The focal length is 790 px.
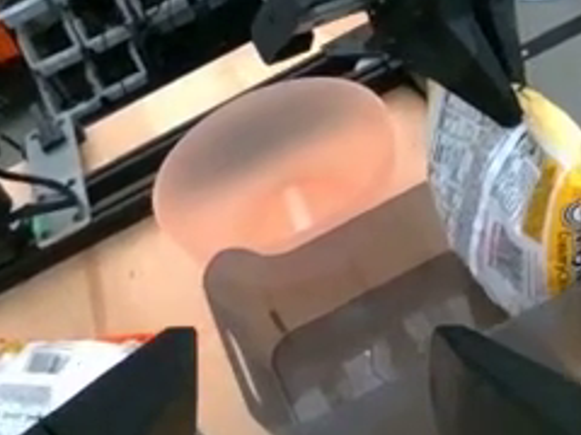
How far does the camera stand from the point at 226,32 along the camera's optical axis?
2.291 meters

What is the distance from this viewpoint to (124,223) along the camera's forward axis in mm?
640

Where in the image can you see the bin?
(390, 363)

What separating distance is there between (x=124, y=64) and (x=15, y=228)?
167.9 cm

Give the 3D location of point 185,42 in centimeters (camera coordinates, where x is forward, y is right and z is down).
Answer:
(228.3, -31.2, -51.4)

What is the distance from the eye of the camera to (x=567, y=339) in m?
0.381

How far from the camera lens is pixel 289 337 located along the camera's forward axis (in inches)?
19.46

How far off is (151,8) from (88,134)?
151.3 centimetres

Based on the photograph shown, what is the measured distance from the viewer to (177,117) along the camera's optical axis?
2.390 ft

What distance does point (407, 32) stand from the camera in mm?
373

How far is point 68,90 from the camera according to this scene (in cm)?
223.8

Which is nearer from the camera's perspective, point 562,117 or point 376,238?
point 562,117

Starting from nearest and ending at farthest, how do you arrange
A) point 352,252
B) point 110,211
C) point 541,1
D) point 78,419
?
point 78,419 < point 352,252 < point 110,211 < point 541,1

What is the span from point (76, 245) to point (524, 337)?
0.391 metres

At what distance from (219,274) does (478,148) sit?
0.525ft

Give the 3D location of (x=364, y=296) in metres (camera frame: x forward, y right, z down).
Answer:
(0.498, 0.045, 0.049)

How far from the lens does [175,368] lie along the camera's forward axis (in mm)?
88

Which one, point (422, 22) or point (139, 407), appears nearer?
point (139, 407)
